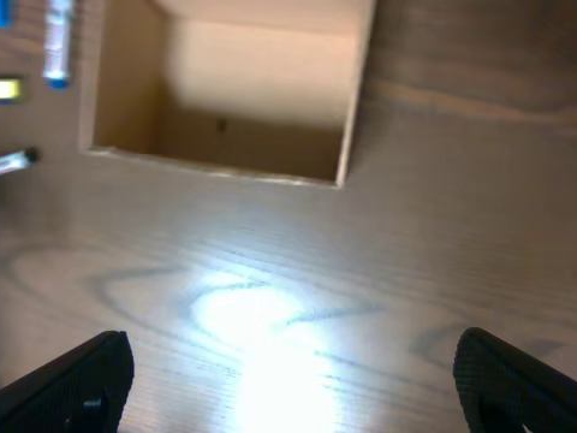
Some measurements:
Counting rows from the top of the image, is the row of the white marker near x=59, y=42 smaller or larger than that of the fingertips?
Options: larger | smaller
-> smaller
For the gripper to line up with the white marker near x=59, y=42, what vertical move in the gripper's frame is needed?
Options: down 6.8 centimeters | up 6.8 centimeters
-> up 6.8 centimeters
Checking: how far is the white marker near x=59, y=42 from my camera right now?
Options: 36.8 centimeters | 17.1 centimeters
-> 36.8 centimeters
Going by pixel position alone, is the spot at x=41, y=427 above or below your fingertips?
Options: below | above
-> below
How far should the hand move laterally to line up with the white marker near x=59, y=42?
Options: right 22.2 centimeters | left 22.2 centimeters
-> left 22.2 centimeters
